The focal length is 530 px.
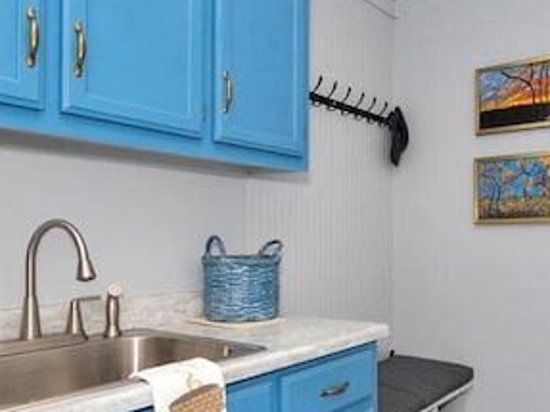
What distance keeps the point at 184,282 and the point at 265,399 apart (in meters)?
0.75

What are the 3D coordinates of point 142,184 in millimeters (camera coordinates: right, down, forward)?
(-417, -68, 1916)

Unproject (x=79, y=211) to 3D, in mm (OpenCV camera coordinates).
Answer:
(-558, 19, 1761)

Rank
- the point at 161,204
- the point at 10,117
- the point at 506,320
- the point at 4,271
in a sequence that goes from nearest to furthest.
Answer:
the point at 10,117 < the point at 4,271 < the point at 161,204 < the point at 506,320

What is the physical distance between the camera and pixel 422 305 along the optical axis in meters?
2.73

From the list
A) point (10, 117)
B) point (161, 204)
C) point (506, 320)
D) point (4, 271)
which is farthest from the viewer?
point (506, 320)

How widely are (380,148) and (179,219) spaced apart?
1259 mm

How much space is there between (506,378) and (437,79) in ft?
5.16

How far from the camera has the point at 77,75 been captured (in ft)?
4.64

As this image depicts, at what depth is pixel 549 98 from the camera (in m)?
2.28

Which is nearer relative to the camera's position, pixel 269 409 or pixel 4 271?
pixel 269 409

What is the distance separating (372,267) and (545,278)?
0.88 metres

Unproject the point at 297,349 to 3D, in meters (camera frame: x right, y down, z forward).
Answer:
(0.07, 0.38, 1.42)

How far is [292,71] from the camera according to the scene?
191cm

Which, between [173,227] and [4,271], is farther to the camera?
[173,227]

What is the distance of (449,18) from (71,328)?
224 cm

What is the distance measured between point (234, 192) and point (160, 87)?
68 centimetres

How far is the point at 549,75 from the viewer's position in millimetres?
2288

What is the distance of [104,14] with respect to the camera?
146 cm

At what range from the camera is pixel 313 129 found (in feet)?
8.03

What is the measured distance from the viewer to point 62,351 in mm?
1596

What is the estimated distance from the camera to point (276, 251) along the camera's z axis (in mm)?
2136

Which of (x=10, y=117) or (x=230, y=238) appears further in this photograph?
(x=230, y=238)
